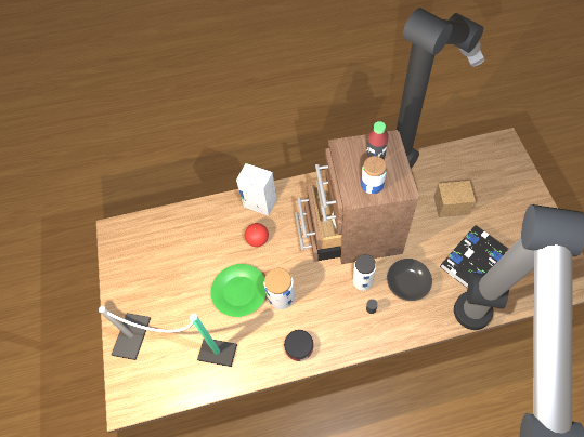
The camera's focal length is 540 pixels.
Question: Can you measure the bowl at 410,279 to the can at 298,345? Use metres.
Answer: 0.41 m.

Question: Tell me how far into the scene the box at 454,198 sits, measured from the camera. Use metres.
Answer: 1.73 m.

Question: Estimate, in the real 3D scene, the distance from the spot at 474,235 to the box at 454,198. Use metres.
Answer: 0.13 m.

